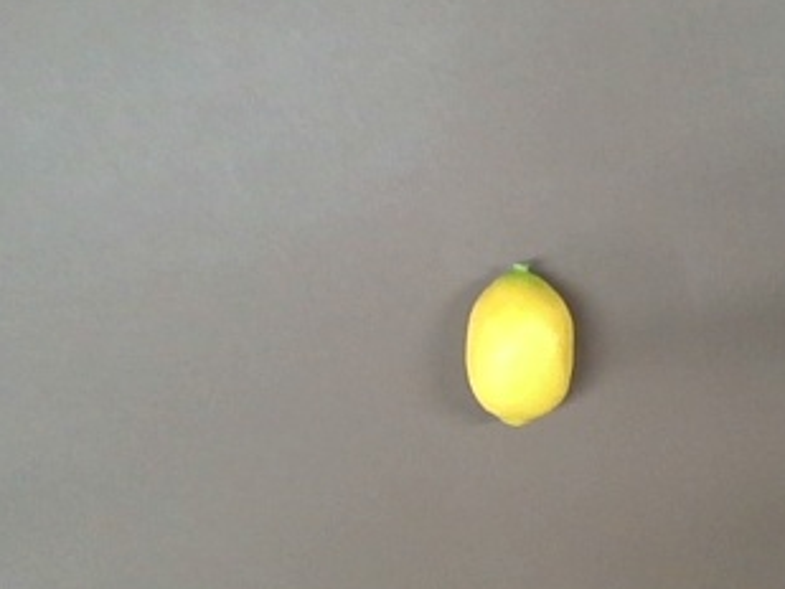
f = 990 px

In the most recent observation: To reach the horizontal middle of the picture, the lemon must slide left.
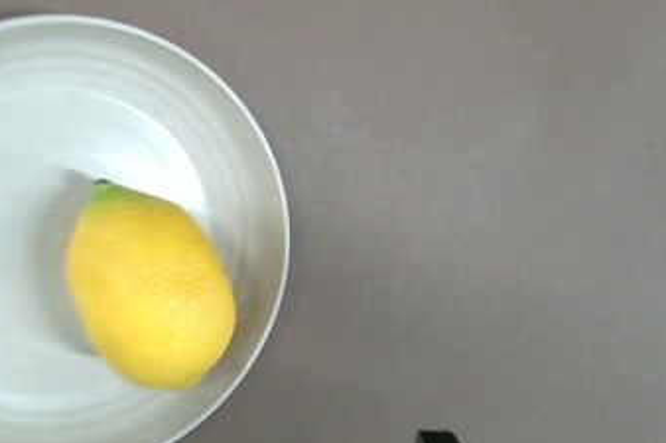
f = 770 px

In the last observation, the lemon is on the left.
